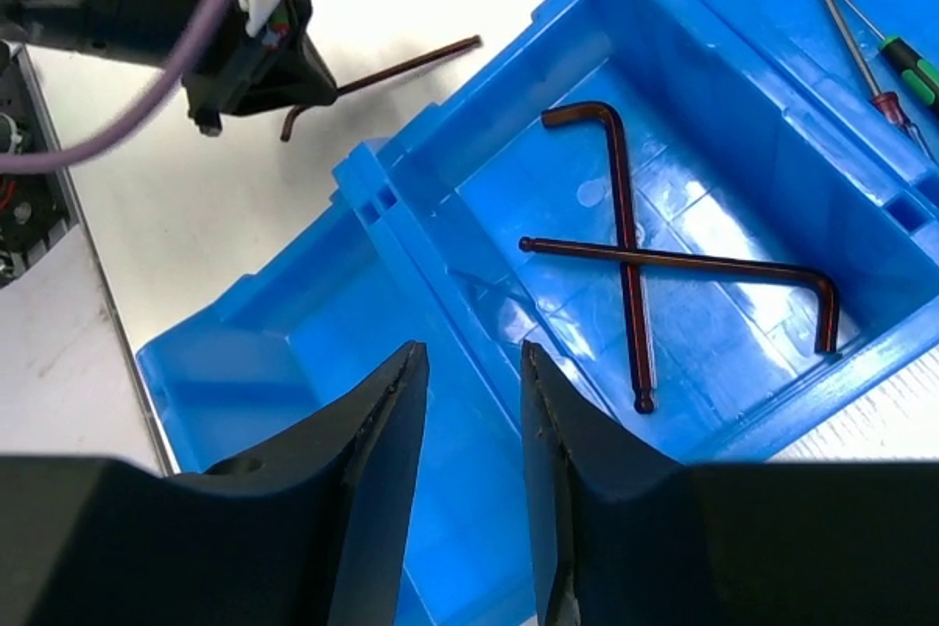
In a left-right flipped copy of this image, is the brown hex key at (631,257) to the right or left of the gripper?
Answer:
left
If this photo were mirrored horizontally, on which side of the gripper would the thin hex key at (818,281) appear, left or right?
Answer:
left
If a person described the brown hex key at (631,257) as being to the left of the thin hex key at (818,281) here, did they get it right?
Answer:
yes
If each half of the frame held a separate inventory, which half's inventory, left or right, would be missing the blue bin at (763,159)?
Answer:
left
